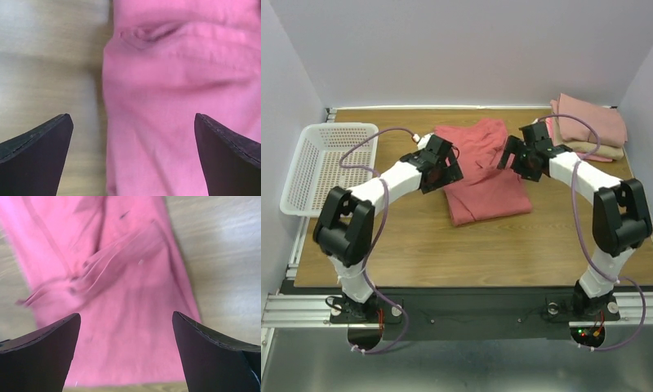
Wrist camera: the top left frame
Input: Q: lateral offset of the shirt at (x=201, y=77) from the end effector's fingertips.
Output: right by 63 mm
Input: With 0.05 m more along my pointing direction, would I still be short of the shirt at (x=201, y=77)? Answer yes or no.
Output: yes
